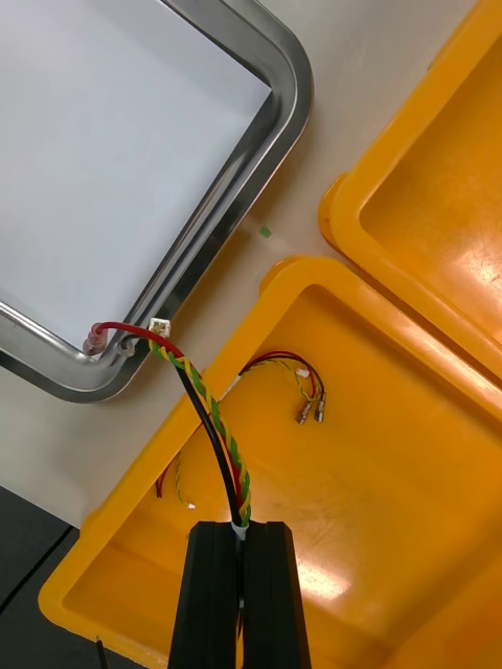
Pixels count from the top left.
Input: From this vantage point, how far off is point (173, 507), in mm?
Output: The depth is 333 millimetres.
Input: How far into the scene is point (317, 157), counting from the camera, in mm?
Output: The camera is 262 millimetres from point (317, 157).
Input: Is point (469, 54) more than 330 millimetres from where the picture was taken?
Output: no
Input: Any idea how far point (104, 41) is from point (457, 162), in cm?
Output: 22.8 centimetres or so.
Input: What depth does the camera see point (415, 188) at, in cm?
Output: Roughly 26.7 centimetres from the viewpoint.
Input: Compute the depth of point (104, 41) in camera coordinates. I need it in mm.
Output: Depth: 236 millimetres.
